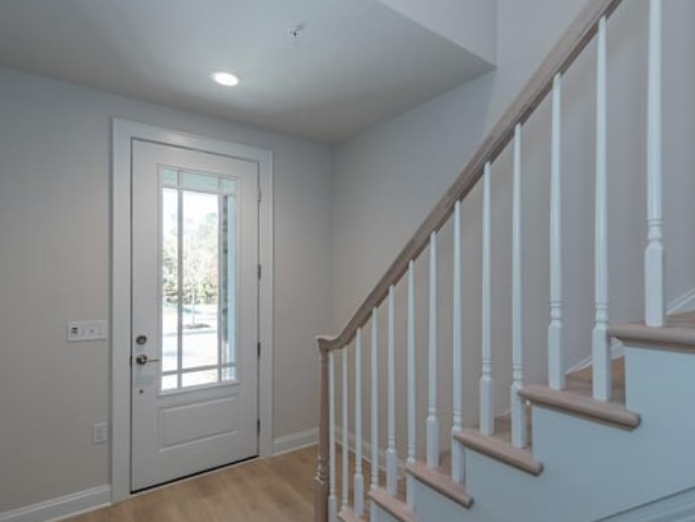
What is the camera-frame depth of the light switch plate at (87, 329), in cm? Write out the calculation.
Edges: (66, 332), (107, 330)
Physical span parallel to the image plane ≈ 24.4 cm
Apparent span = √((107 - 66)² + (332 - 330)²) = 41 px
Focal length ≈ 400 px
Depth = focal length × physical span / apparent span = 400 × 24.4 / 41 = 238.0 cm
